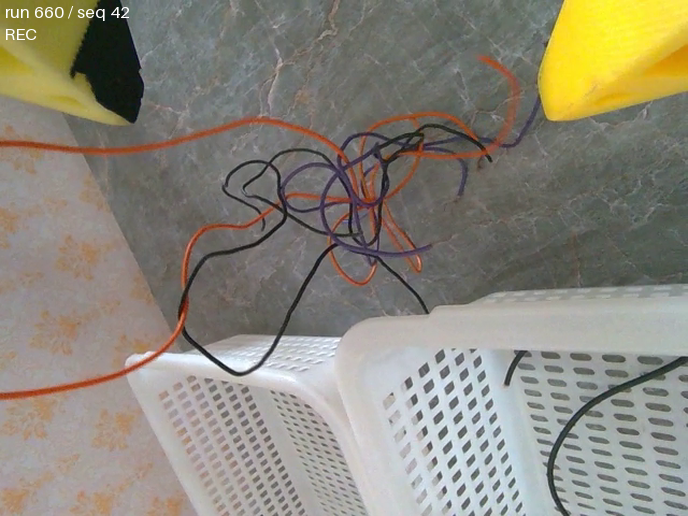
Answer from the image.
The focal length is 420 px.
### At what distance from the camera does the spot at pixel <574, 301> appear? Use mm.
~127mm.

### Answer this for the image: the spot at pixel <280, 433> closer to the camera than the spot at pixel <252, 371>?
No.

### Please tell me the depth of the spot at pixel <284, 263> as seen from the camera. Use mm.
~357mm.

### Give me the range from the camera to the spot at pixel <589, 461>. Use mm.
~255mm.

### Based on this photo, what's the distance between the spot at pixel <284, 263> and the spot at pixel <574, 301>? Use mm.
~261mm.

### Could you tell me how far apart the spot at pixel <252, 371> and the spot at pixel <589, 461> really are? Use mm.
~212mm.

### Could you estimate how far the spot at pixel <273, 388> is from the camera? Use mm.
~240mm.

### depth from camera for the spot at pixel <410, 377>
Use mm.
~220mm.

